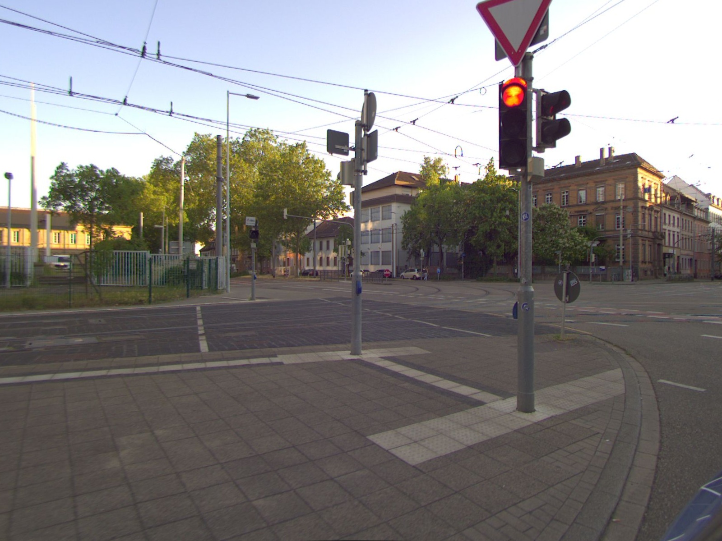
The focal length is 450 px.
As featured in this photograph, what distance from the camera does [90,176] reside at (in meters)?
15.5

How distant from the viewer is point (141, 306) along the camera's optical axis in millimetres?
14964

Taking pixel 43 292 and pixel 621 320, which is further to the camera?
pixel 43 292

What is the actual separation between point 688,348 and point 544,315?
5.04 m

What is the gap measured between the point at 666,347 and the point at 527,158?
5.30 metres

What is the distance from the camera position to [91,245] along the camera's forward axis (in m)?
16.6

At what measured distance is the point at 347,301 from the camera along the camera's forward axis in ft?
57.0

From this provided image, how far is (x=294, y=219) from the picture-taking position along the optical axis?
160ft

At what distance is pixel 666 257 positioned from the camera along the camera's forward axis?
68.1 m

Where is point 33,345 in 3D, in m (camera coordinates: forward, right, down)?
(7.60, -5.61, 1.23)

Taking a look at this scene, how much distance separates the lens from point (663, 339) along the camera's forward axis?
835cm

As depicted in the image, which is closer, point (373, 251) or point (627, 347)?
point (627, 347)

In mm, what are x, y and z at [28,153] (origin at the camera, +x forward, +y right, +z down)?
(28881, -21673, -7364)

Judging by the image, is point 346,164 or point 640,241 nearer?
point 346,164

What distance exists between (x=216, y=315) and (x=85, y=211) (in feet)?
24.7

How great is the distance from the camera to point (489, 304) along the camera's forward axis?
16280 millimetres

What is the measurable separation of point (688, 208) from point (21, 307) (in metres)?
96.2

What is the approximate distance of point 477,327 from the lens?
9.79m

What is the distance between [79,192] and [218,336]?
33.8 feet

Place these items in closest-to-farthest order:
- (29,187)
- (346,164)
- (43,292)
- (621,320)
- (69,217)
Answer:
(346,164) < (621,320) < (69,217) < (43,292) < (29,187)

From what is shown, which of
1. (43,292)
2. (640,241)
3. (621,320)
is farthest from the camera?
(640,241)

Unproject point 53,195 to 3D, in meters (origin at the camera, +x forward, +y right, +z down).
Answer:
(15.76, -10.91, -2.55)

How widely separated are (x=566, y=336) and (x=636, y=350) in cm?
135
